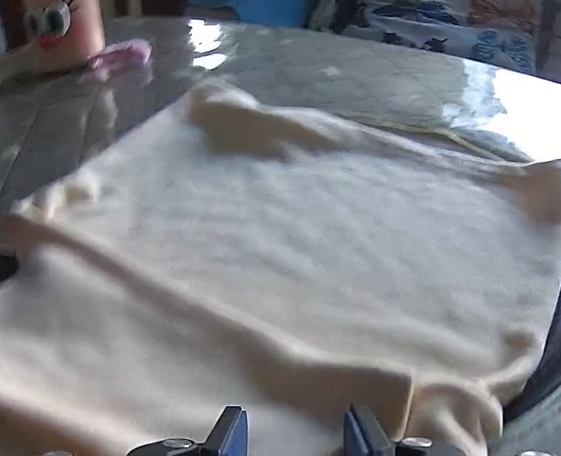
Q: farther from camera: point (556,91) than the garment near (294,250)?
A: yep
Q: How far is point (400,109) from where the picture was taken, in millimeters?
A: Around 420 mm.
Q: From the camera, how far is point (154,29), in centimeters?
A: The camera is 66.9 cm from point (154,29).
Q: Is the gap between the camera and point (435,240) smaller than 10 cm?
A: nope
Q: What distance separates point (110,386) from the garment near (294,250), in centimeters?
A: It comes to 11.8 cm.
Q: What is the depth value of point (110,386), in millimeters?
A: I'd say 189 mm.
